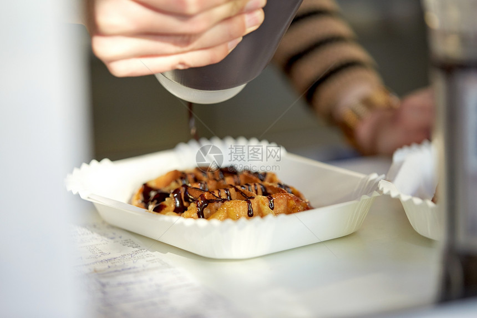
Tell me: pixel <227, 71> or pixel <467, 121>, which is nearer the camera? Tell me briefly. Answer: Going with pixel <467, 121>.
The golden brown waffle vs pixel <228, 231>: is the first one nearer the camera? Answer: No.
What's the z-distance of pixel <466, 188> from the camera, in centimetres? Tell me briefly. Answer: It's about 35.0 centimeters away.
